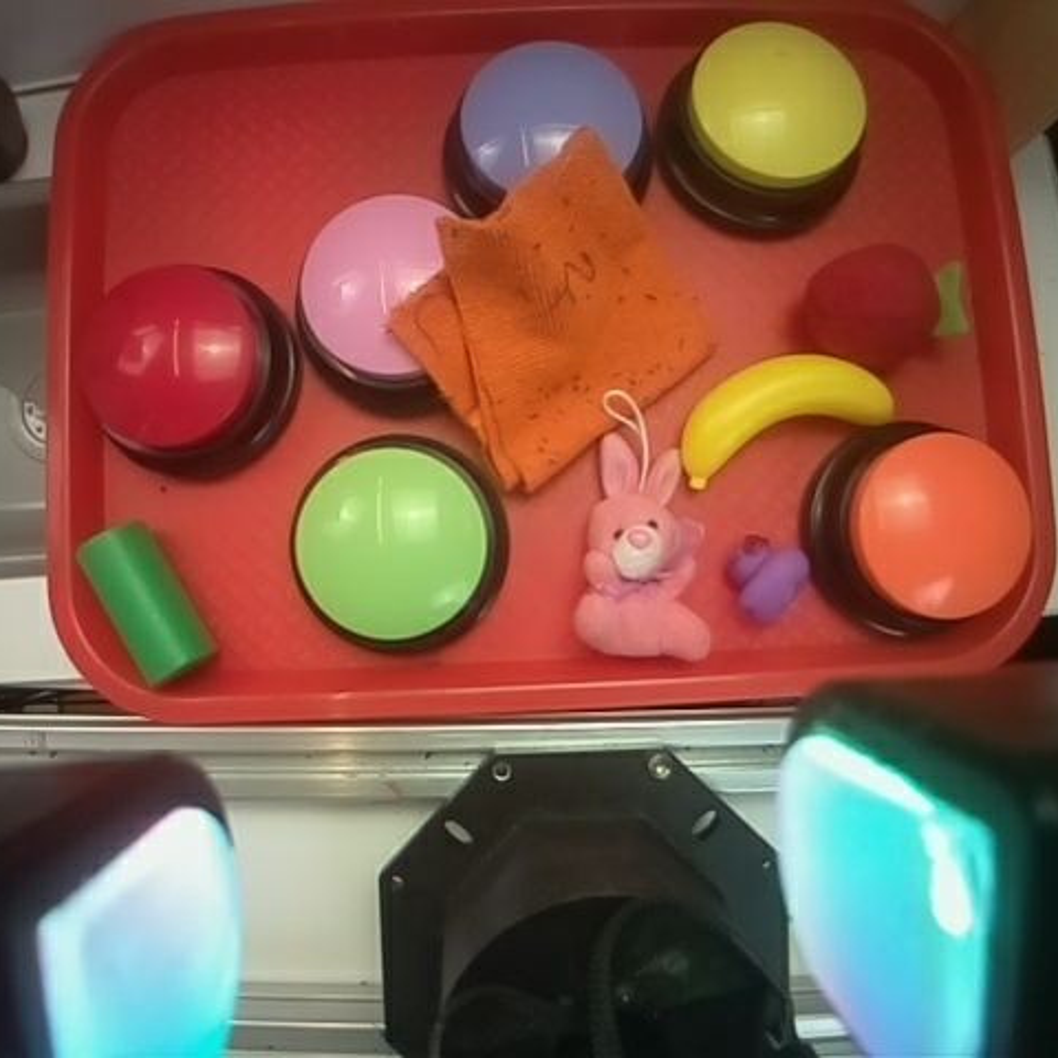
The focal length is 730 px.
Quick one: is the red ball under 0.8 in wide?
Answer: Nope.
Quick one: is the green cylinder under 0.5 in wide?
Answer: Nope.
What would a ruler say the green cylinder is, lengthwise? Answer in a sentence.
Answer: The true length of the green cylinder, not its pixel size, is 2.5 in.
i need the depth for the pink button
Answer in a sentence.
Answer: Measured from the camera, the pink button is 10.7 in away.
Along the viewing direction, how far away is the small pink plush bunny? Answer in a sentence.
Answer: The distance between the lens and the small pink plush bunny is 10.7 in.
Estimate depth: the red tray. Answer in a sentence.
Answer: The red tray sits 12.3 in from the camera.
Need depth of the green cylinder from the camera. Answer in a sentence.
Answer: The photo places the green cylinder at a depth of 10.7 in.
